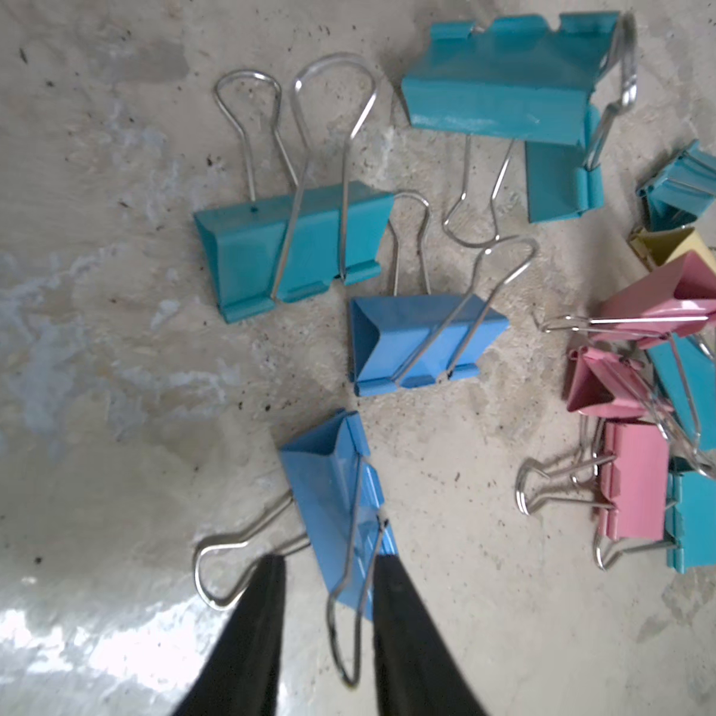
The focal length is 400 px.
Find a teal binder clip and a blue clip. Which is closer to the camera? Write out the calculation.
Teal binder clip: at (281, 244), depth ≈ 9.9 cm
Blue clip: at (695, 493), depth ≈ 20.7 cm
Compare the depths: 9.9 < 20.7
Closer to the camera: teal binder clip
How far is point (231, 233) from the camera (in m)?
0.091
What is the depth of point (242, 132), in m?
0.108
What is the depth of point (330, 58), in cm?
11.7
